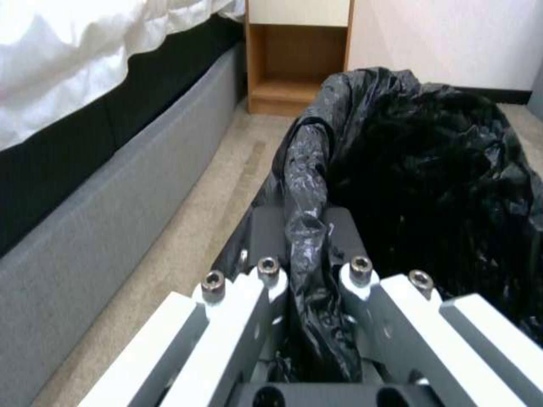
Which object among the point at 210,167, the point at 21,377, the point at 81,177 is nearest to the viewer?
the point at 21,377

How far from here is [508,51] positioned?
119.9 centimetres

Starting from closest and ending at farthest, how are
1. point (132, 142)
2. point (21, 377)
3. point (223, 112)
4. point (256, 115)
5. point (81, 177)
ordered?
point (21, 377)
point (81, 177)
point (132, 142)
point (223, 112)
point (256, 115)

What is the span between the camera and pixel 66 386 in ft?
1.466

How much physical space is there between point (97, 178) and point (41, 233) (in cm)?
12.1

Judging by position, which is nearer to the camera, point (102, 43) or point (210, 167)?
point (102, 43)

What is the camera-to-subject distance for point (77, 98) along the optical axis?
0.386m

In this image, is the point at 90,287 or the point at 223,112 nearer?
the point at 90,287

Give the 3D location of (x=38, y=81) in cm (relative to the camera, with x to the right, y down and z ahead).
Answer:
(-28.7, -11.0, 33.8)

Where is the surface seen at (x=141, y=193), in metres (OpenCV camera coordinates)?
(-0.284, -0.012, 0.603)

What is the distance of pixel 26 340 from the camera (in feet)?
1.302

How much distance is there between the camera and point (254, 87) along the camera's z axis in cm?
121.3

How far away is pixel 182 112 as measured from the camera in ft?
2.448

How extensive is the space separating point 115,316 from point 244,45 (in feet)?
3.450

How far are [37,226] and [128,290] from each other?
0.689 ft

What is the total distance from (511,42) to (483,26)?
0.131 metres

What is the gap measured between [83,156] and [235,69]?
2.666 ft

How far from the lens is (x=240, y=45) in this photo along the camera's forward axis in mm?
1236

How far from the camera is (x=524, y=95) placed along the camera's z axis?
4.087 feet

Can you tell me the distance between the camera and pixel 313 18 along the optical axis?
1.005 m

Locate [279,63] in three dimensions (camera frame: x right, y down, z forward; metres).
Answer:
(0.042, -0.517, 1.377)

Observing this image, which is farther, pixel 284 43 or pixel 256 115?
pixel 284 43

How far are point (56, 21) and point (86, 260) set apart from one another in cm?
28.9
